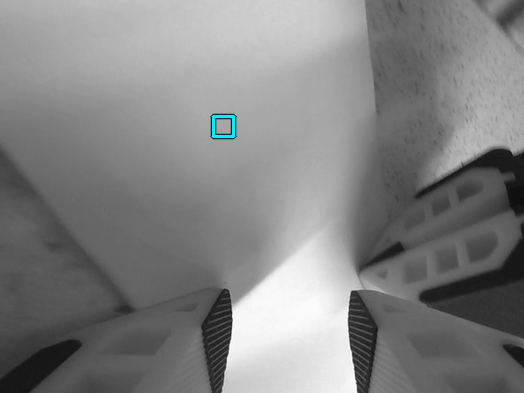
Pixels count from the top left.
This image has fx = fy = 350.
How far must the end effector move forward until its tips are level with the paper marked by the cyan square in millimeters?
23
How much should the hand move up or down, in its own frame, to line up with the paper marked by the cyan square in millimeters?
up by 42
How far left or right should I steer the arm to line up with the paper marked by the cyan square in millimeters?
left by 18
